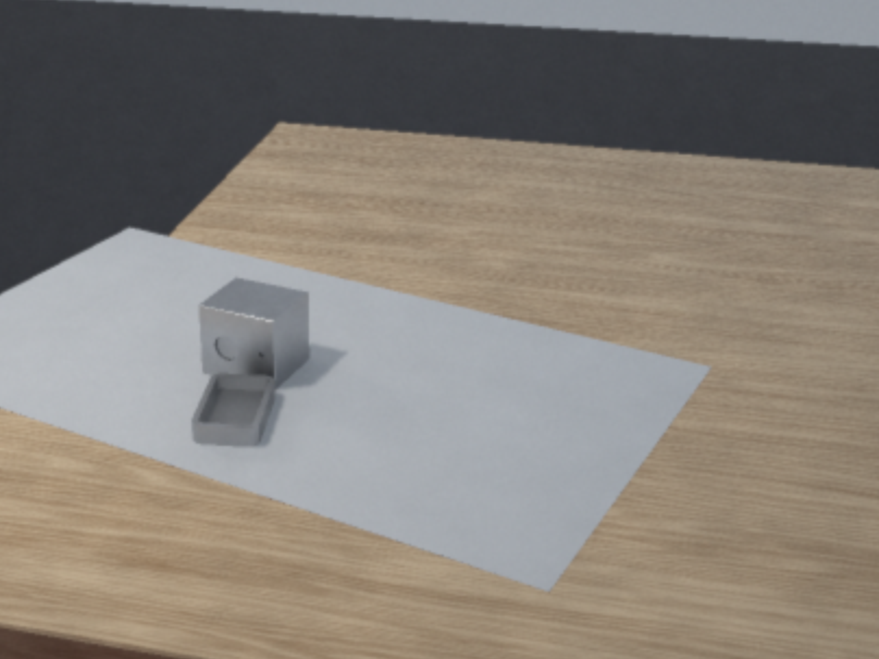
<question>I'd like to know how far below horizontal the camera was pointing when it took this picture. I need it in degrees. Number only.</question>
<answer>26</answer>
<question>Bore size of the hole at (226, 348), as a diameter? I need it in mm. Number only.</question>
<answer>22</answer>
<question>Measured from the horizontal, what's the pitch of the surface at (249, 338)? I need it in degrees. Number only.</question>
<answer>89</answer>
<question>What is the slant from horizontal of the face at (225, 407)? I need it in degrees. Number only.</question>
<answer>1</answer>
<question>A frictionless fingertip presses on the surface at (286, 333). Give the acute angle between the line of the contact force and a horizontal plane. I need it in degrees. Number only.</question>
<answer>0</answer>
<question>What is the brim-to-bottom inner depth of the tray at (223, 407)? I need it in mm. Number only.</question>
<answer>11</answer>
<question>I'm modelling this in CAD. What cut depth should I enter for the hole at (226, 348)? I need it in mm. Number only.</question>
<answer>4</answer>
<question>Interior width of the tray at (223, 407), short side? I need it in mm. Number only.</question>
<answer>41</answer>
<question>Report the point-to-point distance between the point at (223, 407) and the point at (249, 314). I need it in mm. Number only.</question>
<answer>76</answer>
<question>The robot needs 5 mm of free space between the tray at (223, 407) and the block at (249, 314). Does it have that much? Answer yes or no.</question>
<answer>yes</answer>
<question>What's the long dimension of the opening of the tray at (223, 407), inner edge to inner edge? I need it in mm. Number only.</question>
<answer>71</answer>
